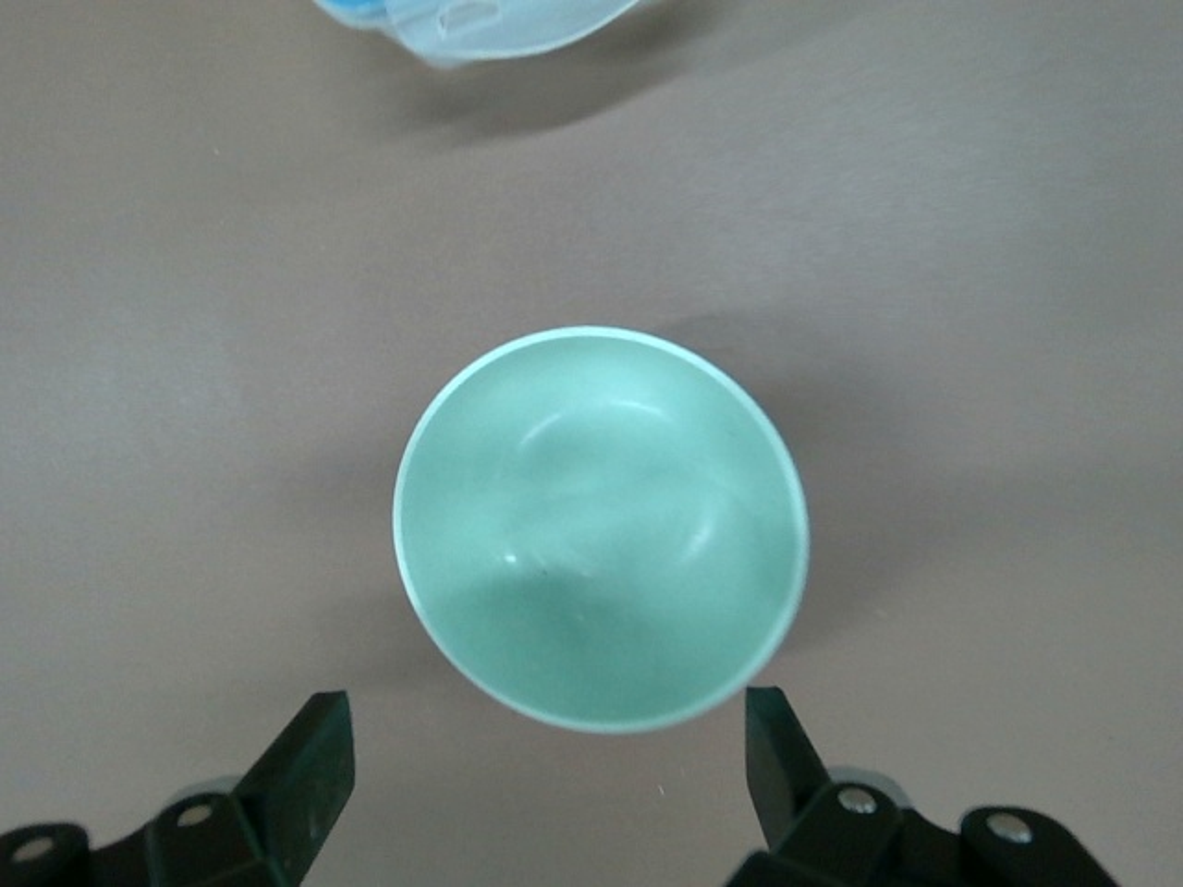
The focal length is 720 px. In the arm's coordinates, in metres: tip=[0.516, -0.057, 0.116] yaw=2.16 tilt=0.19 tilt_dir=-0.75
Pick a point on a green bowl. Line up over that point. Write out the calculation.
Green bowl: at (601, 527)
Going straight down, the gripper lands at: (622, 551)
Gap right in the picture: about -0.008 m
Gap up in the picture: about 0.009 m
Picture right, in the arm's axes = (cos(yaw), sin(yaw)) = (cos(2.16), sin(2.16)) = (-0.556, 0.831)
Picture up, in the arm's axes = (-sin(yaw), cos(yaw)) = (-0.831, -0.556)
Move = gap right * picture right + gap up * picture up = -0.008 * (-0.556, 0.831) + 0.009 * (-0.831, -0.556) = (-0.003, -0.012) m
Goal = tip + move = (0.516, -0.057) + (-0.003, -0.012) = (0.513, -0.069) m
Distance to move = sqrt((-0.003)^2 + (-0.012)^2) = 0.012 m
Lined up before moving (within 0.02 m)? 0.012 < 0.02, so yes
